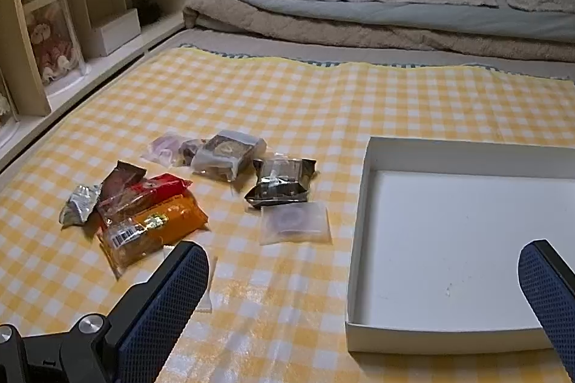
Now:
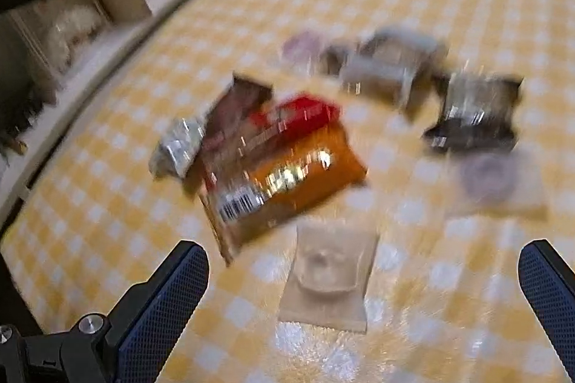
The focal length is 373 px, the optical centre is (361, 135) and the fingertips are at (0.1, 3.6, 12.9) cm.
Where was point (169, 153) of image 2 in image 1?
[75, 206]
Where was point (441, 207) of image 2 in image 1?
[257, 240]
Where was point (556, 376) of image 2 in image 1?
[346, 333]
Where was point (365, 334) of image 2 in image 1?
[211, 313]
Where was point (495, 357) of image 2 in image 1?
[299, 323]
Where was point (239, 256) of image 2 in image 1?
[125, 273]
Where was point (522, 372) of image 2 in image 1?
[320, 331]
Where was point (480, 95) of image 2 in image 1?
[283, 169]
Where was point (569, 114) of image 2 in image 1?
[350, 181]
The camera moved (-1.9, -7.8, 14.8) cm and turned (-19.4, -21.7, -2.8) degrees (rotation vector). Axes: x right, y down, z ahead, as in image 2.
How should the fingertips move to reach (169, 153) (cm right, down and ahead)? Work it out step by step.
Match in image 1: (75, 206)
Lens distortion: too large to triangulate
Depth by eye: about 29.3 cm
Right of the camera: about -16.7 cm
Down from the camera: about 1.6 cm
Offset = (right, down, depth) - fingertips = (-16.7, 1.6, 29.3) - (0.1, 3.6, 12.9) = (-16.8, -2.0, 16.4) cm
Between the fingers? no
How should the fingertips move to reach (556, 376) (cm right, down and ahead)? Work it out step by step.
Match in image 1: (346, 333)
Lens distortion: too large to triangulate
Depth by eye: about 16.7 cm
Right of the camera: about 11.8 cm
Down from the camera: about 14.6 cm
Offset = (right, down, depth) - fingertips = (11.8, 14.6, 16.7) - (0.1, 3.6, 12.9) = (11.7, 11.0, 3.8) cm
Between the fingers? no
